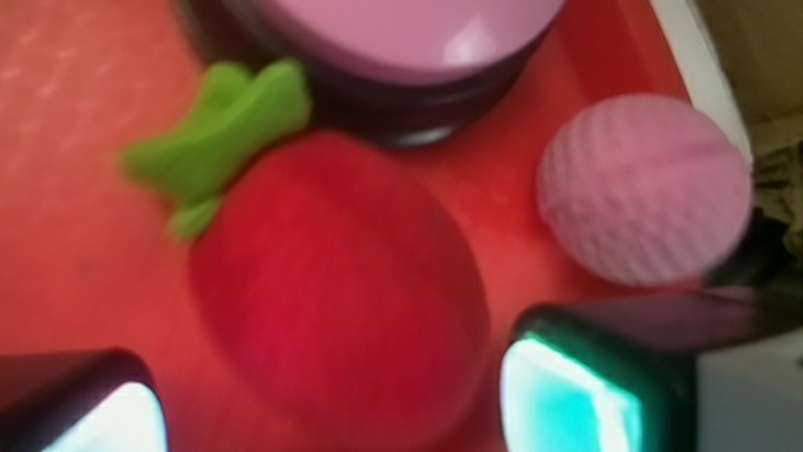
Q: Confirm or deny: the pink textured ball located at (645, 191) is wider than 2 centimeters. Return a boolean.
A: True
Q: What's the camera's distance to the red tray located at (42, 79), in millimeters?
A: That's 92 millimeters.
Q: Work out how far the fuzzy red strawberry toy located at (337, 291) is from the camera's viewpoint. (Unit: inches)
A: 2.5 inches.
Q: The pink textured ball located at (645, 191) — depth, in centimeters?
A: The depth is 8.3 centimeters.
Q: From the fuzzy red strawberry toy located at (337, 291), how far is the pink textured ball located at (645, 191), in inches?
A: That's roughly 2.4 inches.
